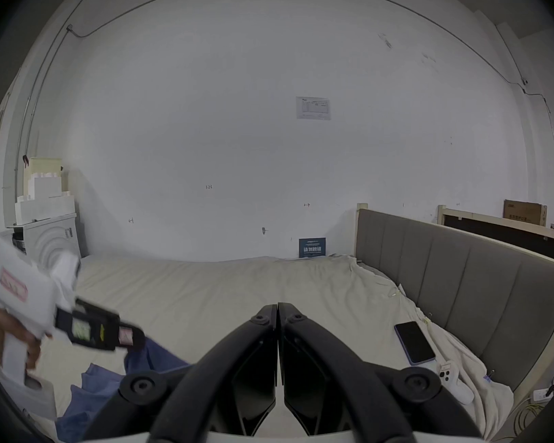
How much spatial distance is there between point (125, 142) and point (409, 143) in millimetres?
2121

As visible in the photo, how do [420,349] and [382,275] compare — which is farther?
[382,275]

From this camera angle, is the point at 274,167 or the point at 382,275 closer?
the point at 382,275

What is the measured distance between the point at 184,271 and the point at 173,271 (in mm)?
69

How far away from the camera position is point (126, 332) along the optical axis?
16.6 centimetres

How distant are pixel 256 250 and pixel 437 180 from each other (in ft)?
5.075

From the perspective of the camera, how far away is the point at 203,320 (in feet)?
1.854

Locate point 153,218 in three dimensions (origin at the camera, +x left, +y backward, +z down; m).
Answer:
(0.850, -1.165, -0.019)

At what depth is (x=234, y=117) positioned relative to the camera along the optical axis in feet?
3.592

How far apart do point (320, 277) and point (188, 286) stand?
615 mm

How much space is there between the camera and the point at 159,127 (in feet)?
3.518

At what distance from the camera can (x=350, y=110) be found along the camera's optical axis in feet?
3.656

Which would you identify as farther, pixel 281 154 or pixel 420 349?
pixel 281 154

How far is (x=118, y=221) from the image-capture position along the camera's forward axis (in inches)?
45.37

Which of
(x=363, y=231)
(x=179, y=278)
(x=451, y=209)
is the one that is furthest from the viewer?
(x=451, y=209)

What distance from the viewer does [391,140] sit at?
1.154m

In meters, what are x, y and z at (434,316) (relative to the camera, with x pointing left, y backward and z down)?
(-0.488, -0.419, 0.295)

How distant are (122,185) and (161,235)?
0.496 m

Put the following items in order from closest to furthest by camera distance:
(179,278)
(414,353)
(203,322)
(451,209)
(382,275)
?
(414,353) → (203,322) → (382,275) → (179,278) → (451,209)

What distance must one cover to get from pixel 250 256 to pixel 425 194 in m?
1.409

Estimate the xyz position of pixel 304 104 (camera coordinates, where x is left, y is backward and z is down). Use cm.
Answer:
(-17.4, -109.9, -75.7)

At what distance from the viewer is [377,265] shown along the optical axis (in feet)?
2.747

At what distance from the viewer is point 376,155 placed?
1.168m
